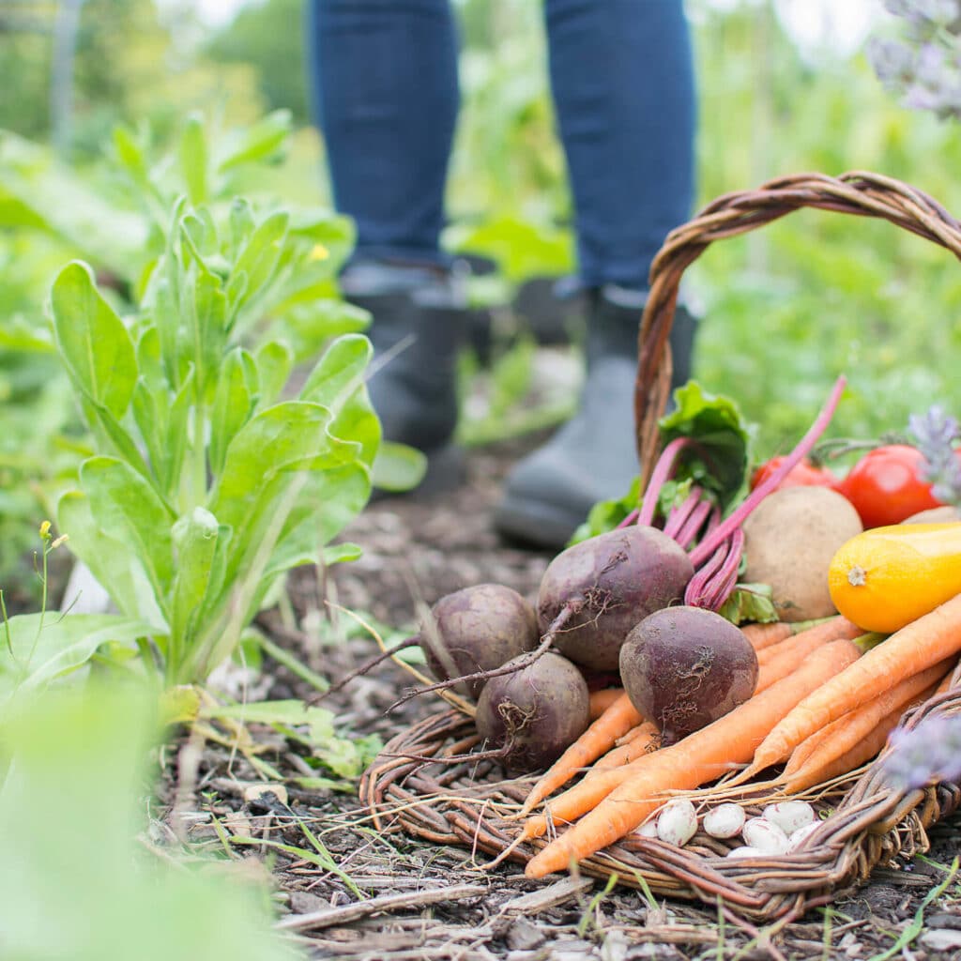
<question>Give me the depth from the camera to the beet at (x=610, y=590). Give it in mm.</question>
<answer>800 mm</answer>
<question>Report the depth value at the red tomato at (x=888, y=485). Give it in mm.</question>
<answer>912 mm</answer>
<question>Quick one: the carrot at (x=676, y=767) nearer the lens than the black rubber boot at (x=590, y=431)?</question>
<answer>yes</answer>
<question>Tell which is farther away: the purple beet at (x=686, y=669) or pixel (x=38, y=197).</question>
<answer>pixel (x=38, y=197)</answer>
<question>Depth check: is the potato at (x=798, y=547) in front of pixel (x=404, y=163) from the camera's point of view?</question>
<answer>yes</answer>
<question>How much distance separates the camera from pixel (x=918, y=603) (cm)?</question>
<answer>80.9 cm</answer>
